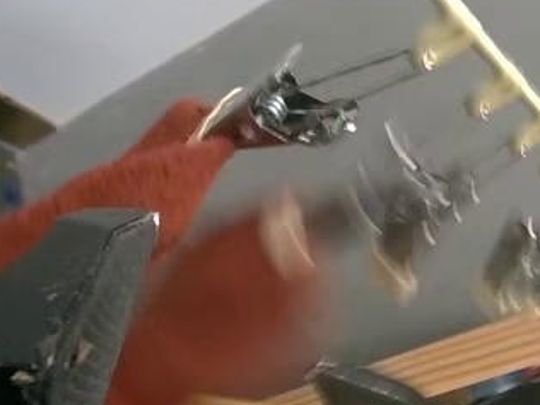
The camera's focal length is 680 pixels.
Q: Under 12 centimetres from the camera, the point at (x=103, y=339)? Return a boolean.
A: True
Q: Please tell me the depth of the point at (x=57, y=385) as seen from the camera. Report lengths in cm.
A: 6.4 centimetres
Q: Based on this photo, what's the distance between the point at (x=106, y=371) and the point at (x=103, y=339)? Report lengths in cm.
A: 0.6 centimetres
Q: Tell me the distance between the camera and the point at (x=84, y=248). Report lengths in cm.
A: 7.8 centimetres
